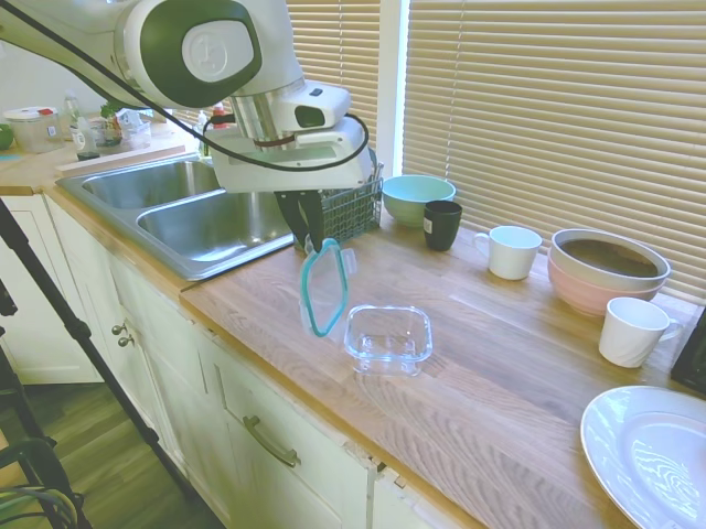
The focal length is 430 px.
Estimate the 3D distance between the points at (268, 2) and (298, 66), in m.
0.066
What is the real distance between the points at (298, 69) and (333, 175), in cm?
11.7
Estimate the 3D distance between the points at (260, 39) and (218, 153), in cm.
16.4
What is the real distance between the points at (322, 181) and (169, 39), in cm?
21.6
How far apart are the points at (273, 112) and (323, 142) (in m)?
0.064
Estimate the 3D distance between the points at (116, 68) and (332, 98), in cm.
20.2
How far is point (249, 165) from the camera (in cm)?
52.9
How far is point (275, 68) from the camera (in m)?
0.436
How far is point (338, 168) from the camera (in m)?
0.496
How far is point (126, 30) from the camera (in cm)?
35.7
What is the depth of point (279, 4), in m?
0.418
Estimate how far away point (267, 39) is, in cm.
41.8
